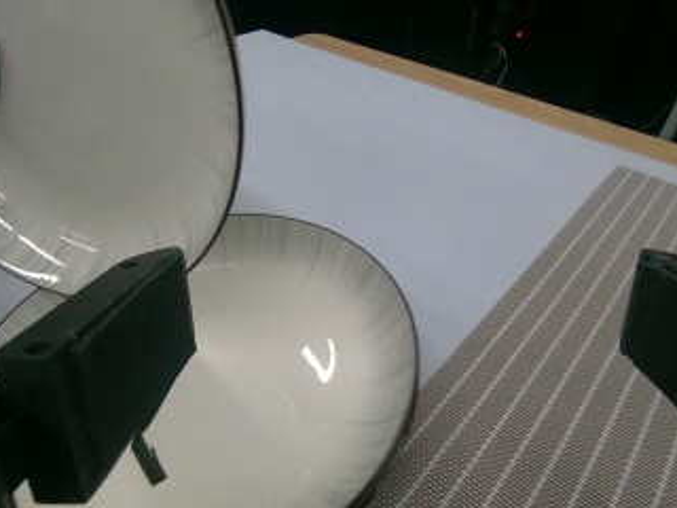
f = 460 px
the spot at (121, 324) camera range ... 7.0 centimeters
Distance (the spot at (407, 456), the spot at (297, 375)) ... 6.1 centimeters
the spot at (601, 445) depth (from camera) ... 19.0 centimeters
